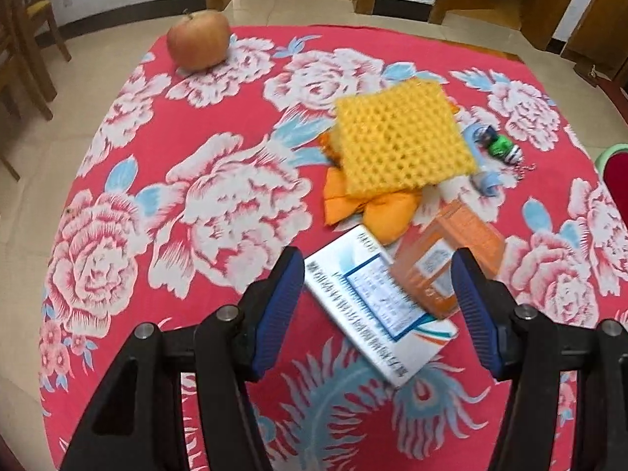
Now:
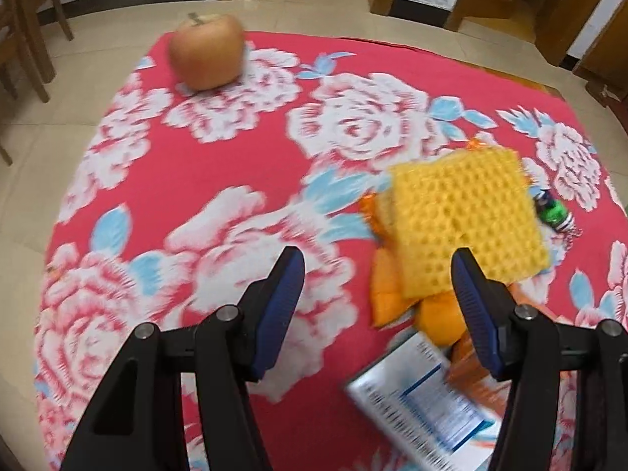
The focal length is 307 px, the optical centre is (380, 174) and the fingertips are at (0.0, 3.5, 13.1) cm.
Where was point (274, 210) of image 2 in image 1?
[250, 147]
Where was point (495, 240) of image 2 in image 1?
[422, 147]
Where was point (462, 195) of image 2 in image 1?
[393, 116]
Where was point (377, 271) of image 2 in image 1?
[328, 182]
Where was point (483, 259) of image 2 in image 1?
[411, 161]
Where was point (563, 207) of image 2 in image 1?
[507, 140]
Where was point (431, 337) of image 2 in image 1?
[373, 232]
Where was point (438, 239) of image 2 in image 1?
[373, 149]
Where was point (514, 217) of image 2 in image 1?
[438, 130]
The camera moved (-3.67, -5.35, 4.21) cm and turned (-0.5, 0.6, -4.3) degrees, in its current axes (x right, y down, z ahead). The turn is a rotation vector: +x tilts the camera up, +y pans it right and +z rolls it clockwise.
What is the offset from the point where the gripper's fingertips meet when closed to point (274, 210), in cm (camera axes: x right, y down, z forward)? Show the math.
Same point in image 1: (250, 147)
Lens distortion: small
With the camera's turn undone = (250, 147) rotated by (0.5, -0.6, 4.3) degrees = (249, 134)
Parallax in y = 134 − 210 = -76 px
Pixels from centre = 134 − 174 = -40 px
Depth = (focal length × move down − pixels from centre × move ahead) ÷ parallax = (307 × (-5.35) − (-40) × 4.21) ÷ (-76) = (-1642.45 − (-168.4)) ÷ (-76) = -1474.05 ÷ (-76) = 19.4 cm
Right of the camera ≈ -7.1 cm
Down from the camera ≈ 2.4 cm
Offset = (right, down, depth) − fingertips = (-7.1, 2.4, 19.4) − (0.0, 3.5, 13.1) = (-7.1, -1.1, 6.3) cm
Is that point where the fingertips would close? no
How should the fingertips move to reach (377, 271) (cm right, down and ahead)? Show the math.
Same point in image 1: (328, 182)
Lens distortion: small
With the camera's turn undone = (328, 182) rotated by (0.5, -0.6, 4.3) degrees = (324, 175)
Parallax in y = 175 − 271 = -96 px
Pixels from centre = 175 − 174 = 1 px
Depth = (focal length × move down − pixels from centre × move ahead) ÷ parallax = (307 × (-5.35) − 1 × 4.21) ÷ (-96) = (-1642.45 − 4.21) ÷ (-96) = -1646.66 ÷ (-96) = 17.2 cm
Right of the camera ≈ -0.2 cm
Down from the camera ≈ 5.6 cm
Offset = (right, down, depth) − fingertips = (-0.2, 5.6, 17.2) − (0.0, 3.5, 13.1) = (-0.2, 2.1, 4.1) cm
Is that point where the fingertips would close? no
